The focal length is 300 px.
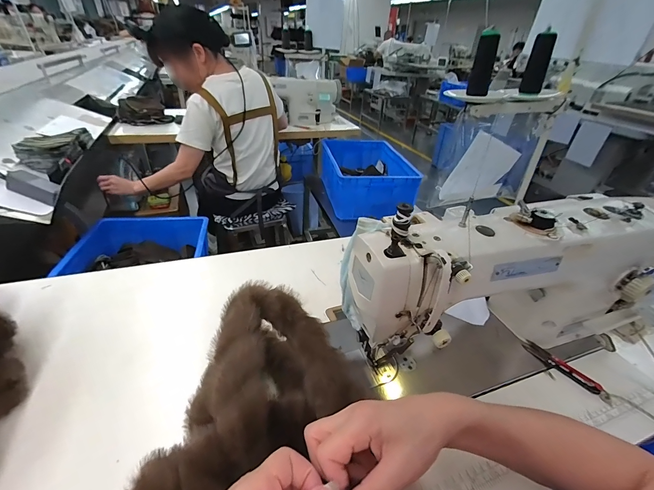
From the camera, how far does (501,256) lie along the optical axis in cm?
34.4

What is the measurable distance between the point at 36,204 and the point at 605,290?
1344 mm

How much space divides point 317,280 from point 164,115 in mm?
1367

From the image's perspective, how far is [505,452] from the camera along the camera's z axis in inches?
11.13

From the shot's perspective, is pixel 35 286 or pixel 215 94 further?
pixel 215 94

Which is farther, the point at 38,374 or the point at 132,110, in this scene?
the point at 132,110

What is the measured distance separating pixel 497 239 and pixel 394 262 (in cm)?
14.1

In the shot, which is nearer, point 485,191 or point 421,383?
point 421,383

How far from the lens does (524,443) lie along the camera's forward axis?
0.276 m

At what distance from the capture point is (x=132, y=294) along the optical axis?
55.2 centimetres

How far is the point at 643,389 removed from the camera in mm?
444

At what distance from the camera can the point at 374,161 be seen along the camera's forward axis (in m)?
1.702

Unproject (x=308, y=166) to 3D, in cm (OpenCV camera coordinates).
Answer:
(-13.5, -55.7, 215.8)

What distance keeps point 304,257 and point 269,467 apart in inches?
17.18

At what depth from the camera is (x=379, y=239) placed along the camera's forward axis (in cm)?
32.8

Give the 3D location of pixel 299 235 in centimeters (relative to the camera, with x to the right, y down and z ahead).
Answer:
(-17.8, -6.0, 196.1)

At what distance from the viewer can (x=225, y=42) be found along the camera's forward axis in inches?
43.32

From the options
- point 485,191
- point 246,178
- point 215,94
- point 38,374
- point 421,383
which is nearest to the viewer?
point 38,374

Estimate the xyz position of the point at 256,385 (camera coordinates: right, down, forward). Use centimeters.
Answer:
(-6.7, 13.5, 29.1)

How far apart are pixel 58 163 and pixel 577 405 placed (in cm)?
140.0

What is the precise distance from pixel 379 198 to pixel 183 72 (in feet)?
2.776

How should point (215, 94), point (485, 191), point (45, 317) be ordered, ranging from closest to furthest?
point (45, 317) < point (485, 191) < point (215, 94)

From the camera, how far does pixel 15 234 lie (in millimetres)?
1120
